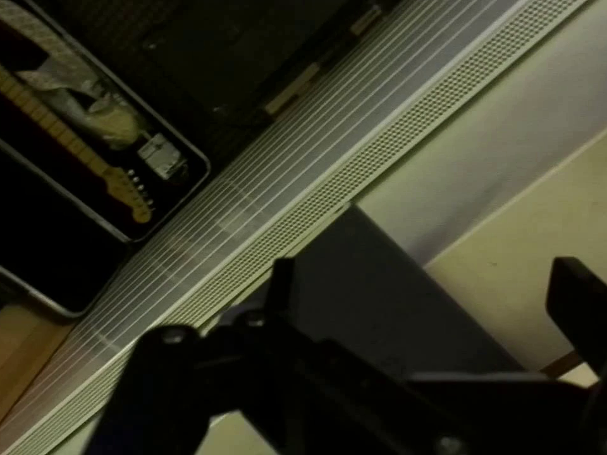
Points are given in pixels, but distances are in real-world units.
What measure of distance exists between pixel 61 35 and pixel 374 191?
1.091 meters

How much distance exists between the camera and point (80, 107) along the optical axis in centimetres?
128.6

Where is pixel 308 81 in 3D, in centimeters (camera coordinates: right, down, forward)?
(1.6, -39.3, 125.4)

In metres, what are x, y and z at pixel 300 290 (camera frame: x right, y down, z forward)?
(-0.002, 0.042, 0.311)

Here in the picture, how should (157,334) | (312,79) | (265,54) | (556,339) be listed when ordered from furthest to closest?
(312,79), (265,54), (556,339), (157,334)

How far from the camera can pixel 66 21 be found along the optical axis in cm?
125.0

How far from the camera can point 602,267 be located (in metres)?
0.309

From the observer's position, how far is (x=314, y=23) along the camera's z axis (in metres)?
0.871

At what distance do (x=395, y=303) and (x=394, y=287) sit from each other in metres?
0.013

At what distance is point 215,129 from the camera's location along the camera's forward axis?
1.351 m

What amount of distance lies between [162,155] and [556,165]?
121.9 cm

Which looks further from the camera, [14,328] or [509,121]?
[14,328]

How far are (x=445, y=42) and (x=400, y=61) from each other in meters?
0.107

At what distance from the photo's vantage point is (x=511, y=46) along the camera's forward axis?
1.365 ft

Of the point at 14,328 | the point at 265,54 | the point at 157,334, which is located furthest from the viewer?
the point at 14,328

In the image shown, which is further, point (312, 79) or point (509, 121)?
point (312, 79)

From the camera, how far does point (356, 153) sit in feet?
1.531

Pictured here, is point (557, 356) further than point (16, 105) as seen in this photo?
No

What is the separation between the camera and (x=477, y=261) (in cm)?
31.1

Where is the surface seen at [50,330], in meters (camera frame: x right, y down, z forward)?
(-0.587, 0.241, 1.129)

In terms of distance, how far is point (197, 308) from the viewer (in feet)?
1.828

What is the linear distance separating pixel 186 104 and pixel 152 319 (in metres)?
0.881

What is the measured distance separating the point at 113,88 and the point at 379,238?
117.6cm
